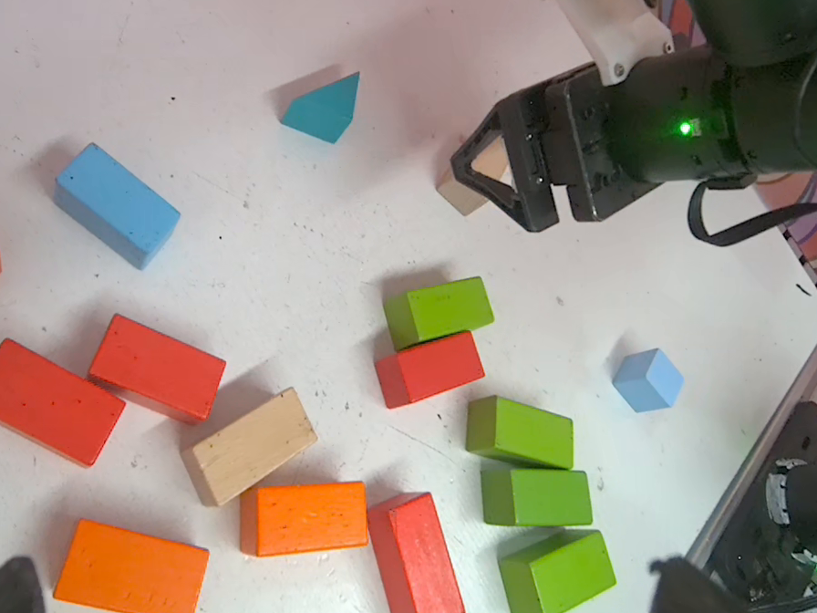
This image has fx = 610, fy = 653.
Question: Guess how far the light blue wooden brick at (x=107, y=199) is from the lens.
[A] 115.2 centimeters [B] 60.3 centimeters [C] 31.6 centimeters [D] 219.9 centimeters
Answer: C

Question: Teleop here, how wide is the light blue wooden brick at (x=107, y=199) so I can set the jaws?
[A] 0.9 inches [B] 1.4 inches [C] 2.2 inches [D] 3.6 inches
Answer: B

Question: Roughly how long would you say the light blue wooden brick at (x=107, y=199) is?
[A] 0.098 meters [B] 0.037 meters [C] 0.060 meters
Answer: C

